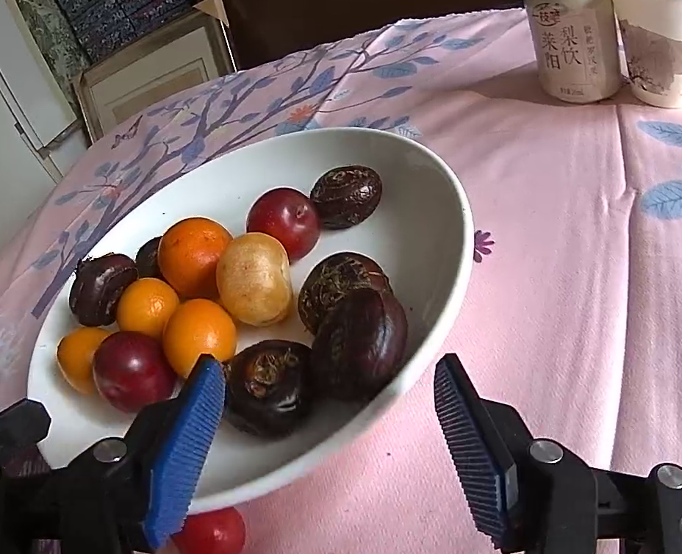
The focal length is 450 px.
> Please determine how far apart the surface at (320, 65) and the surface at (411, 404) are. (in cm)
41.0
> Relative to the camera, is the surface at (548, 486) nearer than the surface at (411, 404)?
Yes.
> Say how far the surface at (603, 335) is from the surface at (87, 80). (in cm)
161.1
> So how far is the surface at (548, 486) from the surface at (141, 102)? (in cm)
146.2
